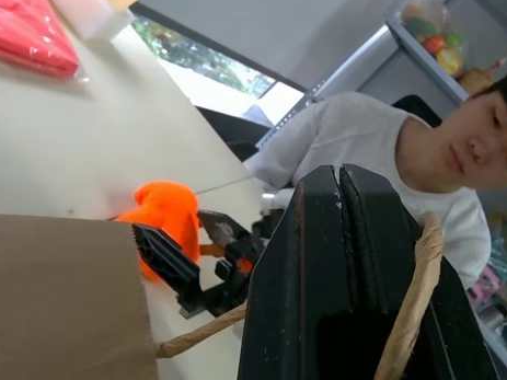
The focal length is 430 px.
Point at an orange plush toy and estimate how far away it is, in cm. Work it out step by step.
Pixel: (168, 206)
Endpoints: (134, 194), (199, 228)
Apparent size = √((199 − 134)² + (228 − 194)²) = 73 px
True size ≈ 6.7 cm
Depth = focal length × true size ÷ apparent size = 430 × 6.7 ÷ 73 = 39.5 cm
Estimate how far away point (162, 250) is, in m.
0.307
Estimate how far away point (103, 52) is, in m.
0.591
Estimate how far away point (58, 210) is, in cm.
33.8
